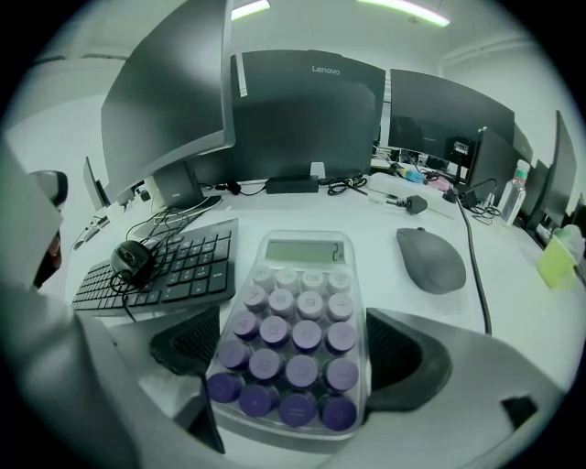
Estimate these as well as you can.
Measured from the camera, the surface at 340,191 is 28.7 cm away.
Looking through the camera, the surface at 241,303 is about 9.7 cm away.
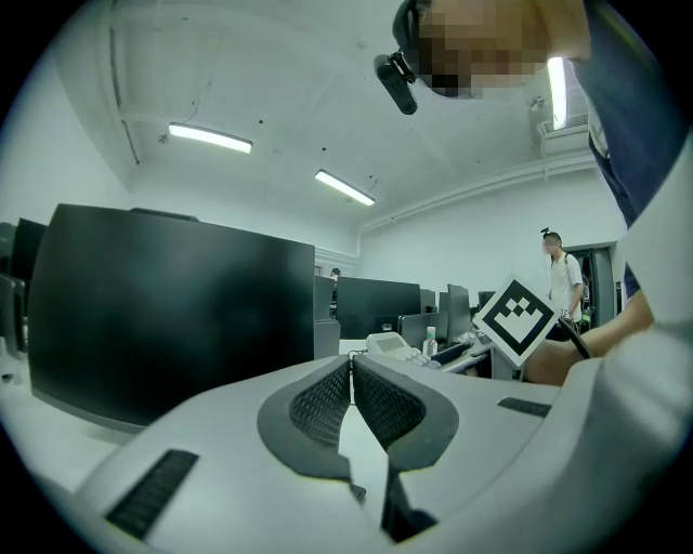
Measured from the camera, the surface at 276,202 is 308.9 cm away.
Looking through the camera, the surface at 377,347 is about 21.7 cm away.
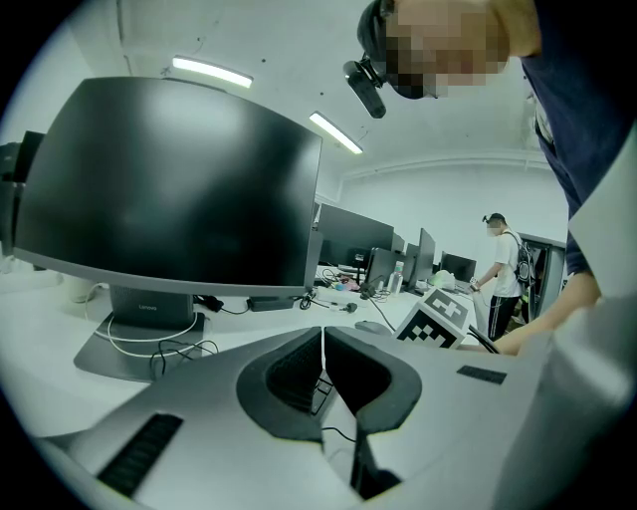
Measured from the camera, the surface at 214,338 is 23.4 cm away.
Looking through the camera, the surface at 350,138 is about 226.8 cm away.
